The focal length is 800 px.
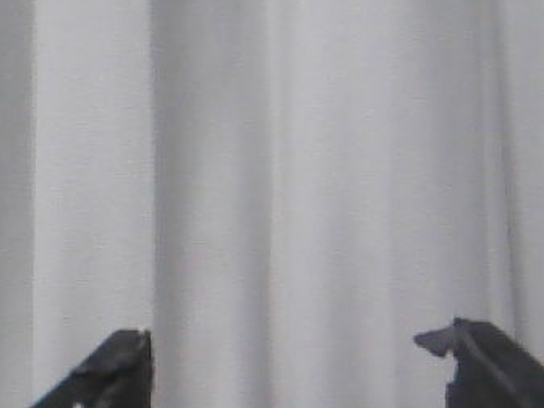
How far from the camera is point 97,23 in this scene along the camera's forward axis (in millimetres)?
580

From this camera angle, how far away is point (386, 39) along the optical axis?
598 mm

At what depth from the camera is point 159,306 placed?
61.5 cm

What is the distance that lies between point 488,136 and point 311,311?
7.69 inches

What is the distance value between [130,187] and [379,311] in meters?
0.216

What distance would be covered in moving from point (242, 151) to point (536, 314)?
0.276 metres

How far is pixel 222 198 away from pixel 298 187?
0.060 meters

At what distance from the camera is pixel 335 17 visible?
59.7 centimetres

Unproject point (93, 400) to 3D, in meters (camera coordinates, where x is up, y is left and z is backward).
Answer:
(-0.022, 0.020, -0.089)

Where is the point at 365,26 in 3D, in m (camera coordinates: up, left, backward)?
(0.134, -0.070, -0.597)

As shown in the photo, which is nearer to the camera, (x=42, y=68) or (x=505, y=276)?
(x=42, y=68)

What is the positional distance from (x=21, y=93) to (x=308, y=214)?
0.764 ft

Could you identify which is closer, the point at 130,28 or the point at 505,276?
the point at 130,28

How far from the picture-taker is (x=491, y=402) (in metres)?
0.093

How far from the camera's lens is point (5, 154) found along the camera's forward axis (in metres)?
0.606

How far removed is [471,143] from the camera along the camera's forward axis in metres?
0.615

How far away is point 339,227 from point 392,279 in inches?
2.31

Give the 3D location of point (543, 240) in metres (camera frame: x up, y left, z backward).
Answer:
(-0.029, -0.219, -0.639)

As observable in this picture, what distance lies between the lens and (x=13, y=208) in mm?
612

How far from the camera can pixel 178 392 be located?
0.636m
